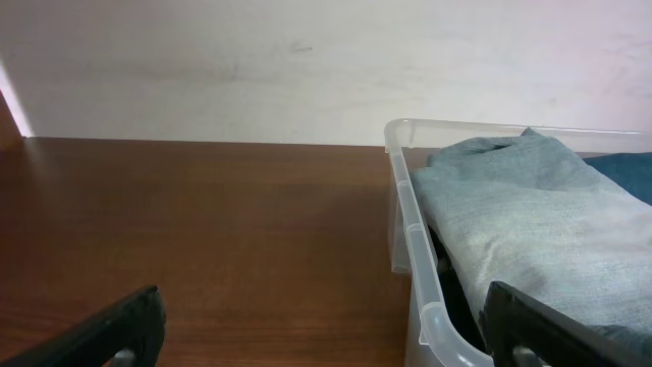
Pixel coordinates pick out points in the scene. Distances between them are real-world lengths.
The distance from the point at <314, 167> to the point at <146, 195> is 0.253 m.
The camera's distance to the point at <202, 73> comes out to 0.579 m.
The point at <360, 318> and the point at <414, 212> differ in depth, and the closer of them is the point at <414, 212>.
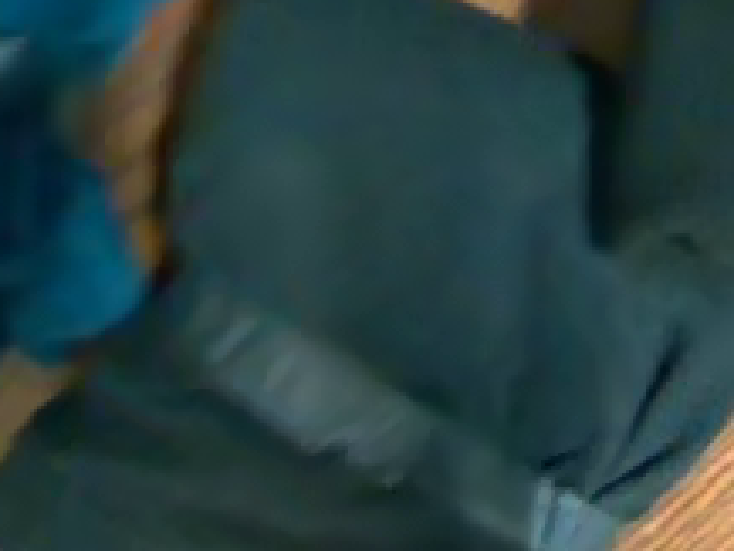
The distance from the point at <637, 194> to the point at <651, 414> is 0.042 m.
The camera's distance to the point at <93, 326> comes out to 0.229 m.
